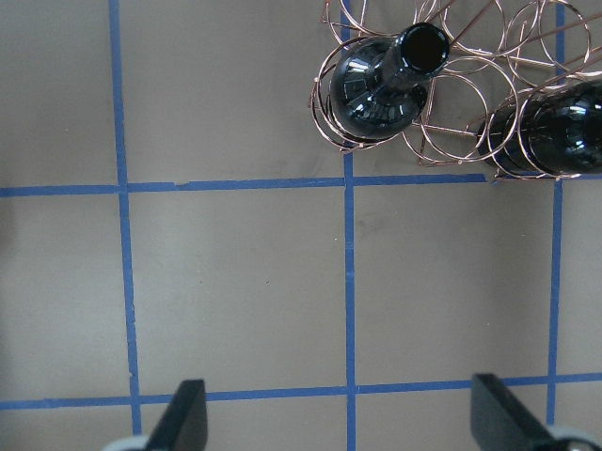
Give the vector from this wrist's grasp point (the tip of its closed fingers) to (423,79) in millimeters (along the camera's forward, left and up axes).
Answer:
(68, -51, 135)

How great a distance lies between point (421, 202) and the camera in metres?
0.48

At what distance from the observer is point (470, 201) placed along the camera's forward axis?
1.593 ft

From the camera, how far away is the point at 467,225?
1.600 ft

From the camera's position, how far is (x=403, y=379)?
50.1 centimetres

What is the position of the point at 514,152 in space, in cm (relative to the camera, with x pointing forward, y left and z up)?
(39.1, -18.8, 6.3)

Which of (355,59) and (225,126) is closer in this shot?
(355,59)

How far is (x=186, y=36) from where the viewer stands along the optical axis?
455mm

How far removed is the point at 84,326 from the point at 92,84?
0.861ft

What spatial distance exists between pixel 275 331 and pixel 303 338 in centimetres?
3.3

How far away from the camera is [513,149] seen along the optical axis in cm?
39.1

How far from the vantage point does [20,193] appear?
1.516 feet

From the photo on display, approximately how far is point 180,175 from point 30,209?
0.537ft

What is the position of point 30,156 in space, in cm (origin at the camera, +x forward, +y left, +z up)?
(45.9, 29.3, 7.0)

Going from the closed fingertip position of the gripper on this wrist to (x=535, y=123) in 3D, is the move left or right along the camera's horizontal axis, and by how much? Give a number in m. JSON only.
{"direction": "right", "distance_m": 0.179}

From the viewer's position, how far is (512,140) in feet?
1.26

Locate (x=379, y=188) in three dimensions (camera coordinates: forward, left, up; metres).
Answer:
(0.480, -0.080, 0.038)

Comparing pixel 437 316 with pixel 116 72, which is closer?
pixel 116 72

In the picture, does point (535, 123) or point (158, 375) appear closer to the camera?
point (535, 123)

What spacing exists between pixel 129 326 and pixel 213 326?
0.302 ft

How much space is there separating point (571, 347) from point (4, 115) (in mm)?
681

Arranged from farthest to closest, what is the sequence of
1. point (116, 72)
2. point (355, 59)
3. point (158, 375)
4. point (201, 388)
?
point (158, 375) → point (116, 72) → point (355, 59) → point (201, 388)

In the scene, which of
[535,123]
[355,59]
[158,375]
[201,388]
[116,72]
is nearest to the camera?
[201,388]

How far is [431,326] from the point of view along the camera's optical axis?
497 millimetres

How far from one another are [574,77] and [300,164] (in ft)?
1.03

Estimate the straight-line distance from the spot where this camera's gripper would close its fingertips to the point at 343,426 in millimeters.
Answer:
387

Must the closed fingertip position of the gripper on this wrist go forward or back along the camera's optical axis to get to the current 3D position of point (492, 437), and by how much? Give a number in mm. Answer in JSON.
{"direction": "back", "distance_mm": 31}
